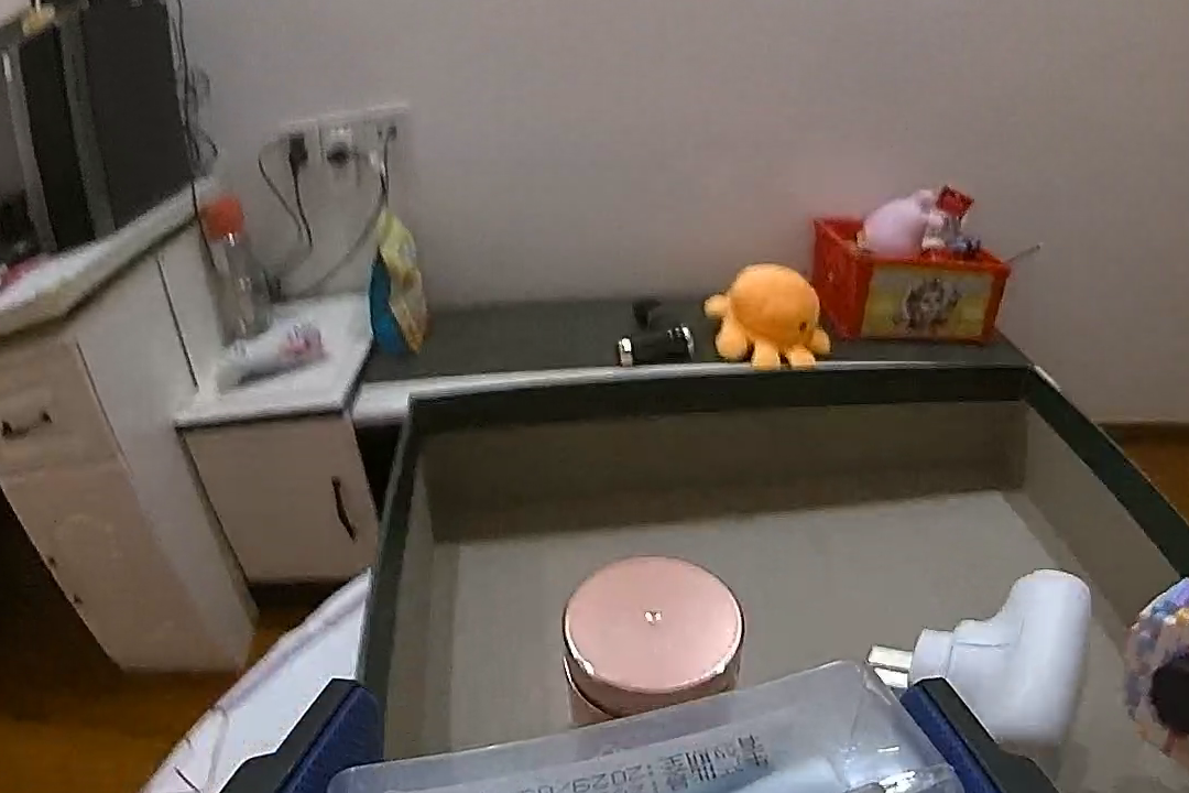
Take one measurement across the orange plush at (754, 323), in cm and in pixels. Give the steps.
Actual size ≈ 16.8 cm
Edges: (717, 334), (819, 305)
Apparent size = √((819 - 717)² + (334 - 305)²) = 106 px
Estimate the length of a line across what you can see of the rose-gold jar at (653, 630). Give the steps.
Actual size ≈ 4.5 cm
Edges: (564, 652), (740, 609)
Apparent size = √((740 - 564)² + (652 - 609)²) = 181 px
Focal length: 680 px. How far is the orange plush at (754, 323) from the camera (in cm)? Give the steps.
Distance = focal length × actual size / apparent size = 680 × 16.8 / 106 = 107.8 cm
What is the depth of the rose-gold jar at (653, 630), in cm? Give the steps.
Distance = focal length × actual size / apparent size = 680 × 4.5 / 181 = 16.9 cm
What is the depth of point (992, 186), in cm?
116.6
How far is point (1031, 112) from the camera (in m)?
1.06
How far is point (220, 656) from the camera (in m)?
1.00
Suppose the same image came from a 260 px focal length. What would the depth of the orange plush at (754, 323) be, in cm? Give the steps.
Distance = focal length × actual size / apparent size = 260 × 16.8 / 106 = 41.2 cm
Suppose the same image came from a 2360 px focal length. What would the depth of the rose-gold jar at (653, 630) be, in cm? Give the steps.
Distance = focal length × actual size / apparent size = 2360 × 4.5 / 181 = 58.7 cm
